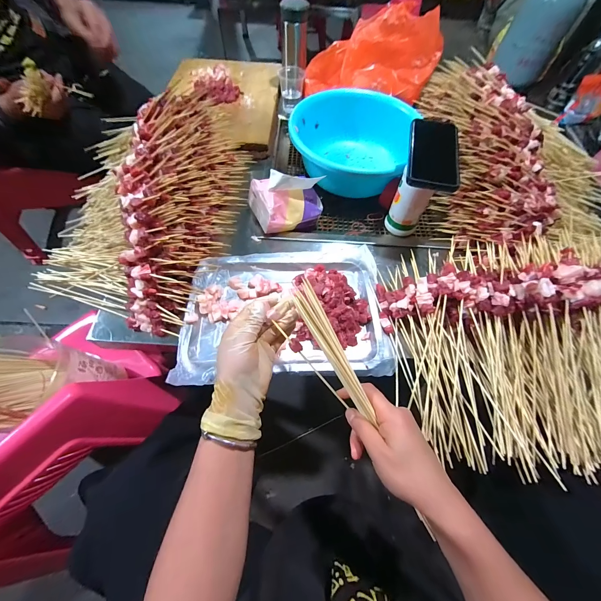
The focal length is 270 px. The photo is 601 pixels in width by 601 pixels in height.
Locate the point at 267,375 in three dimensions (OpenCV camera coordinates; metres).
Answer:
(-0.039, 0.090, 0.326)

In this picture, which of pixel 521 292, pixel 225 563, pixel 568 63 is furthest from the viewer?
pixel 568 63

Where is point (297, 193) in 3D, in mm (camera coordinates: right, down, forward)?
(-6, -204, 518)

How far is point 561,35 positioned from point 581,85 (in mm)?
442

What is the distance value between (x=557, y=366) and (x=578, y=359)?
31mm

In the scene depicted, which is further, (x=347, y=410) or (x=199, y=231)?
(x=199, y=231)

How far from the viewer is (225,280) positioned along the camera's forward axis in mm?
476

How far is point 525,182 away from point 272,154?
1.656ft

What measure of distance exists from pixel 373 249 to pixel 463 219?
0.175 meters

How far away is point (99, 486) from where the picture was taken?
29.9 centimetres

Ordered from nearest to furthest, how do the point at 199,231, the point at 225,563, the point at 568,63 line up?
the point at 225,563 → the point at 199,231 → the point at 568,63

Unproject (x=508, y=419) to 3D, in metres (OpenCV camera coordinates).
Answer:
(0.293, 0.167, 0.385)

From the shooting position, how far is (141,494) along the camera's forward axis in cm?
29.3

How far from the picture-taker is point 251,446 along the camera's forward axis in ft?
0.921

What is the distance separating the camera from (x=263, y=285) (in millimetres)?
457

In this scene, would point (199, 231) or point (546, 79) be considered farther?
point (546, 79)

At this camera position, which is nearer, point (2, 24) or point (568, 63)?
point (2, 24)

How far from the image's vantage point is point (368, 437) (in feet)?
0.899

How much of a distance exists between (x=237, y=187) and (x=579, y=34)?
2.391 metres

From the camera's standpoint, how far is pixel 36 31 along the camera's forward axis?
28.19 inches

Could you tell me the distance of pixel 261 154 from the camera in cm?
64.0

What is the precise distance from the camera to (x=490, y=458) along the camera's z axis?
371mm

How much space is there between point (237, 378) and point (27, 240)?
126.7 cm
